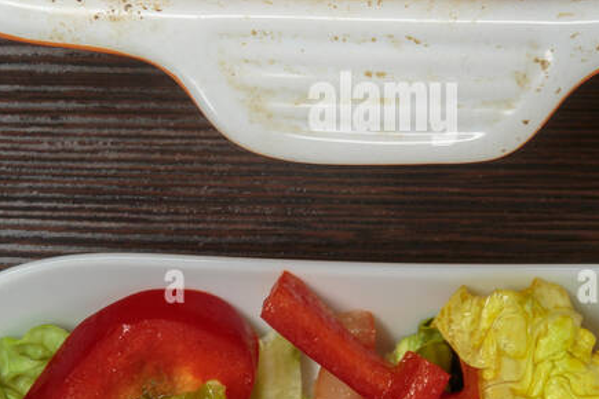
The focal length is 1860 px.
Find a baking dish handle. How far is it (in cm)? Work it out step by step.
Location: (366, 88)
Edges: (153, 57), (562, 95)
Apparent size = sqrt((562 - 153)^2 + (95 - 57)^2) = 411 px
Physical size ≈ 7.4 cm
Depth = focal length * physical size / apparent size = 1860 * 7.4 / 411 = 33.5 cm
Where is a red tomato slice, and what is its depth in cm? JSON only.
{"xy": [121, 379], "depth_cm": 38.5}
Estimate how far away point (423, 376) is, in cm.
38.3
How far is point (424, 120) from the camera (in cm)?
33.1
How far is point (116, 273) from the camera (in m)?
0.389
